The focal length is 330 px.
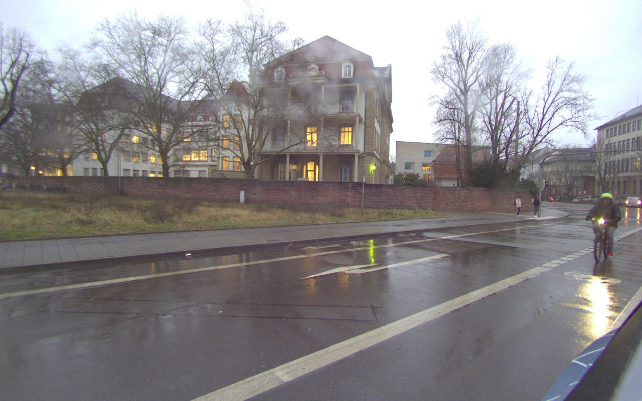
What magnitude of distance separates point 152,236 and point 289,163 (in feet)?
110

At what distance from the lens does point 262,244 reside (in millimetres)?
9678

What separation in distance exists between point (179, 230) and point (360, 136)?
34745 millimetres

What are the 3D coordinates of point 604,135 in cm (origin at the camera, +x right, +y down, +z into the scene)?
(6479, -1334, 7486)

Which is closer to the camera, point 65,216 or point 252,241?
point 252,241

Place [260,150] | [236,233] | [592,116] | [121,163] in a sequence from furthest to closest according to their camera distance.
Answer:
[121,163]
[260,150]
[592,116]
[236,233]

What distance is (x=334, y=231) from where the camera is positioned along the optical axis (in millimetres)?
12738

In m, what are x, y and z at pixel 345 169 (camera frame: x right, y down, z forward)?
(3.84, -3.44, 44.04)

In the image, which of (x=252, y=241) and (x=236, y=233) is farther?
(x=236, y=233)

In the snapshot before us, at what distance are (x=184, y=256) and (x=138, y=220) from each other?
4.75 m

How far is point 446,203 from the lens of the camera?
1222 inches

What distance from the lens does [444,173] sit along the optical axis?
67.5 meters

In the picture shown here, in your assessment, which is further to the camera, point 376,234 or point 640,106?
point 640,106

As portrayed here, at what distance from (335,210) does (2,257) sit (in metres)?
14.8

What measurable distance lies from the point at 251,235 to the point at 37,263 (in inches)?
216

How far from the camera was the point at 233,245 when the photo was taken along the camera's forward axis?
9.08 meters

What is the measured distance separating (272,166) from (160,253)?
39.0m

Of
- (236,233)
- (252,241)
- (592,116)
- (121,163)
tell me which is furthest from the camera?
(121,163)

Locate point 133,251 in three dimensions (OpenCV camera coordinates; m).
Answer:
(-4.29, 1.25, 7.77)

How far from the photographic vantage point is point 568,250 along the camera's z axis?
10036 mm

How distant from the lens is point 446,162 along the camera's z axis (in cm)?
6777

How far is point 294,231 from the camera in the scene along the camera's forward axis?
39.8 ft

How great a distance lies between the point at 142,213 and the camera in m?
13.6
